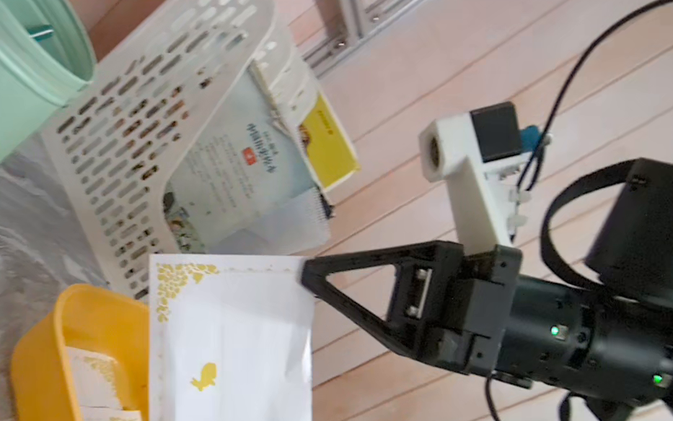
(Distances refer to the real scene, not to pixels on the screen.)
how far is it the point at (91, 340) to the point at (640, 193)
364 mm
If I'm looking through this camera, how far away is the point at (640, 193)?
313 mm
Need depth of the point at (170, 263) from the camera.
298 mm
